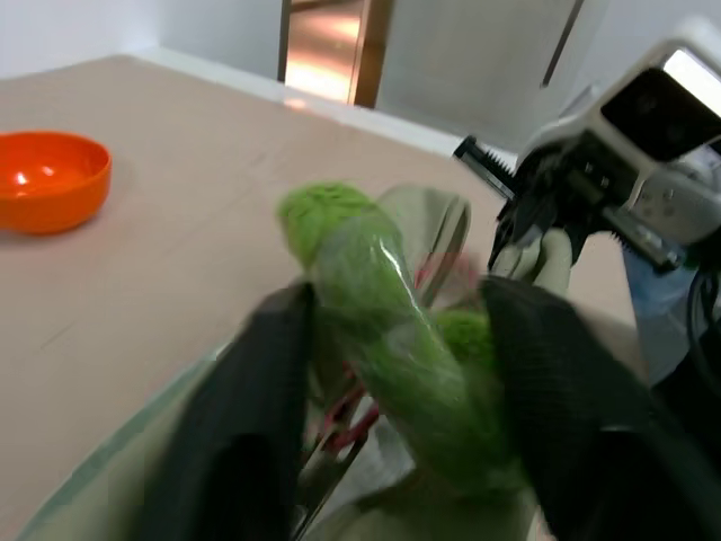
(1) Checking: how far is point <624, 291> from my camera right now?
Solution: Maybe 43.3 cm.
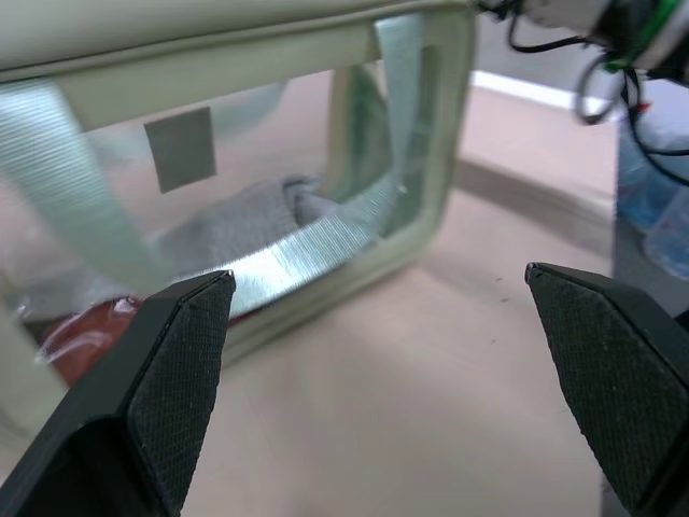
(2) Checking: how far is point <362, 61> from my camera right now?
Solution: Maybe 17.6 cm.
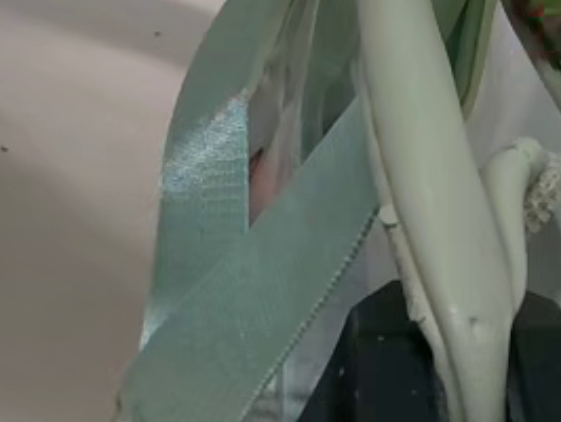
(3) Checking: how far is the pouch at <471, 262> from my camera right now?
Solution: Maybe 7.5 cm.
